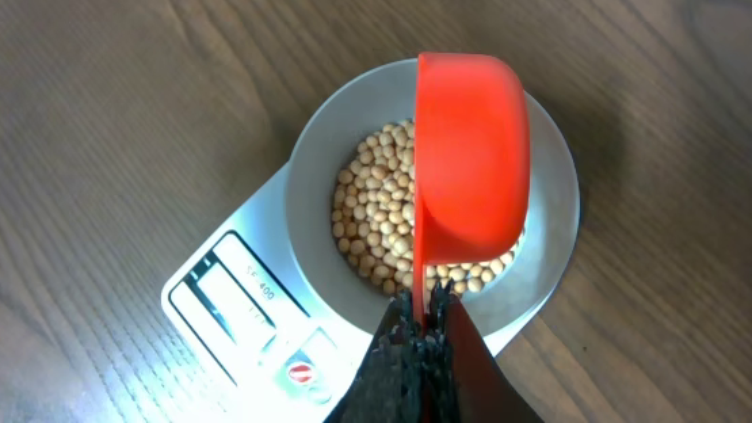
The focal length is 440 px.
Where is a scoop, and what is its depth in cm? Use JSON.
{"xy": [472, 160], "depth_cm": 9.5}
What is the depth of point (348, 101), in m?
0.19
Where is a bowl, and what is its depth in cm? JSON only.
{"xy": [376, 98], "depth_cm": 20.1}
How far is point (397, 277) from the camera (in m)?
0.21
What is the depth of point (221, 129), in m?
0.28
